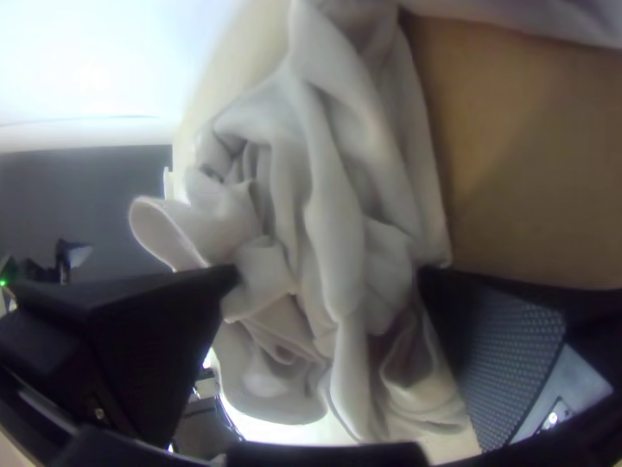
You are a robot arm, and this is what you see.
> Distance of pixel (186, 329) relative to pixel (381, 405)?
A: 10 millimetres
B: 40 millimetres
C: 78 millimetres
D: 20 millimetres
C
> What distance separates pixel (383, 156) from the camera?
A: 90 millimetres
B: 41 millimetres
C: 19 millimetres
A
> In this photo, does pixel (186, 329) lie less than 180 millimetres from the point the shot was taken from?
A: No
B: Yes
B
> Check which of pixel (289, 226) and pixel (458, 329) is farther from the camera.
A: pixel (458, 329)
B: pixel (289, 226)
B
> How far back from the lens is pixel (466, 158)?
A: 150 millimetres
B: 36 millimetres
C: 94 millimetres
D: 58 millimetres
C
